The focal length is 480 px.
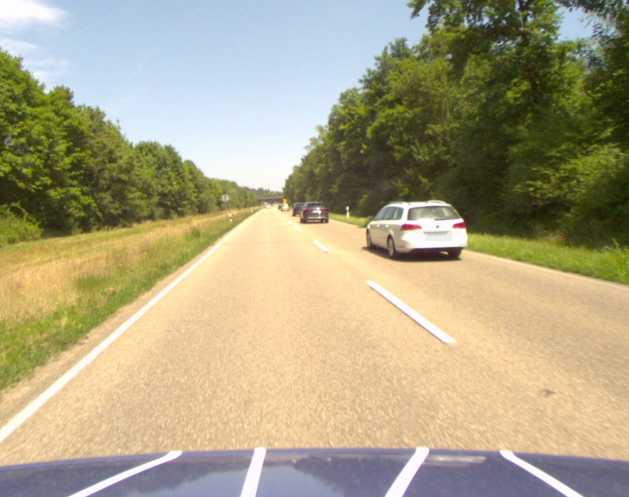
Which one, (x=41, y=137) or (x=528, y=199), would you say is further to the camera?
(x=41, y=137)

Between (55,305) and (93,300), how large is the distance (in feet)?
2.32

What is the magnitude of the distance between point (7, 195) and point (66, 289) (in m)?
30.3

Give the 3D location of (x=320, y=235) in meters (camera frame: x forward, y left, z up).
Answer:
(22.84, -0.12, 0.67)

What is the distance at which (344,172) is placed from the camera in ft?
203

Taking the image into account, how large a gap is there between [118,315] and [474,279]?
6.81 m

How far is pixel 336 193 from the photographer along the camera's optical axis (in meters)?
70.8

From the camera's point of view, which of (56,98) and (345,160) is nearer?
(56,98)

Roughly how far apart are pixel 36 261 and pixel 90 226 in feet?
88.9

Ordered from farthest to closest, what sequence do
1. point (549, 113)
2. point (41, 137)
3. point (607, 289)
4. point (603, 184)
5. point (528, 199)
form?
point (41, 137), point (528, 199), point (549, 113), point (603, 184), point (607, 289)

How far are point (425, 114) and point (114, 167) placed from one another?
32.8m

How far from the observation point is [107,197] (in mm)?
45012

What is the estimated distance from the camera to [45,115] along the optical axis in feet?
108

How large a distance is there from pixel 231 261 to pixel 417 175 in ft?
69.7

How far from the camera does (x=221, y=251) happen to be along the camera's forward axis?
54.5 feet

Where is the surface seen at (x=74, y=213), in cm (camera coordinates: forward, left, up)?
(3945, 2110, 300)

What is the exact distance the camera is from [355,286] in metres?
9.37

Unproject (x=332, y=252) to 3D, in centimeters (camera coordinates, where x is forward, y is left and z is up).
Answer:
(1537, -45, -10)

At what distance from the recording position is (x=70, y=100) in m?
41.2

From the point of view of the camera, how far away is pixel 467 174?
76.5 feet

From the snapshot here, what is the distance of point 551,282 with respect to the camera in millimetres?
9642

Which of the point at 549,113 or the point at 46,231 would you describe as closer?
the point at 549,113

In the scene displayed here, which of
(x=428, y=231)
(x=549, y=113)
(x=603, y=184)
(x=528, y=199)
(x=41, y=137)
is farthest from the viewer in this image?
(x=41, y=137)
